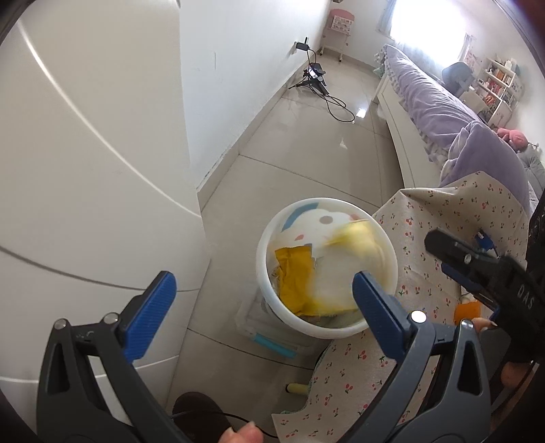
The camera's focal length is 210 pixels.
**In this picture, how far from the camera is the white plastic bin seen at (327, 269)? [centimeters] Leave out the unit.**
25.5

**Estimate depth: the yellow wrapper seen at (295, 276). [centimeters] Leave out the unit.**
25.7

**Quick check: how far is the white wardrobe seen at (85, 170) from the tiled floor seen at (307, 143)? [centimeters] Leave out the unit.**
86.6

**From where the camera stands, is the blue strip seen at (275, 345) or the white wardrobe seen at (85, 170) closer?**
white wardrobe

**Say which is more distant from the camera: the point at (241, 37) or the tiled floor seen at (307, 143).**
tiled floor seen at (307, 143)

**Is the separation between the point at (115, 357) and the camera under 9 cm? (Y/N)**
Y

